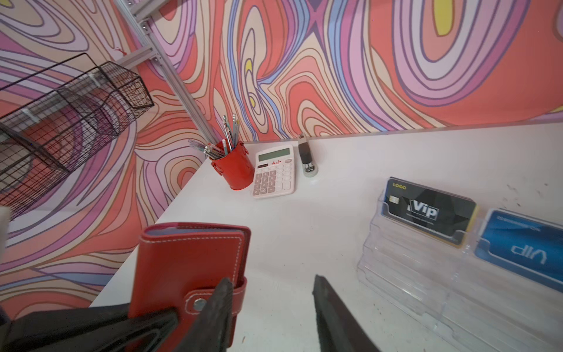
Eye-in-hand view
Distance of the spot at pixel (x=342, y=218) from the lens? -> 39.2 cm
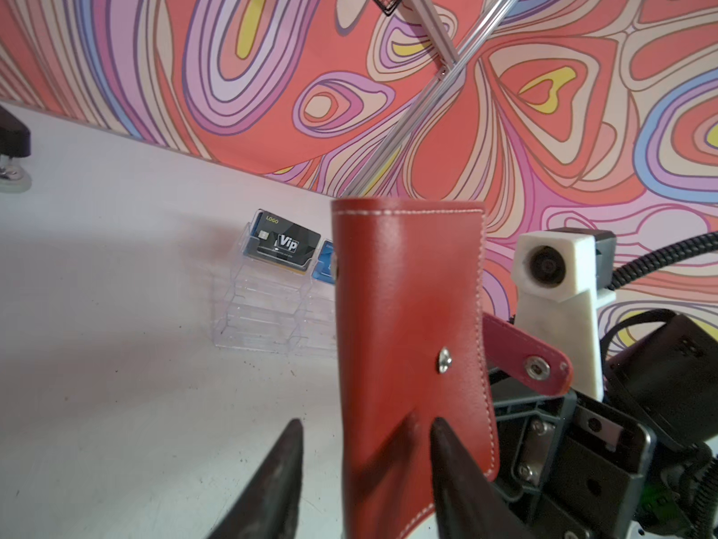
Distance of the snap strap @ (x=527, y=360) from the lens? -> 12.4 cm
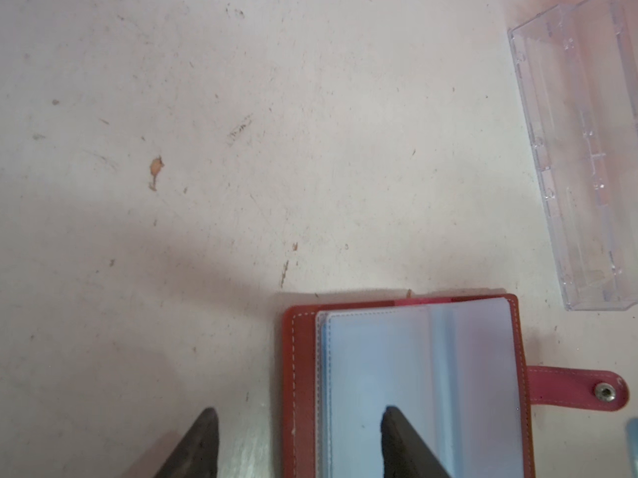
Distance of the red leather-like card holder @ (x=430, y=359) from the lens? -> 15.3 cm
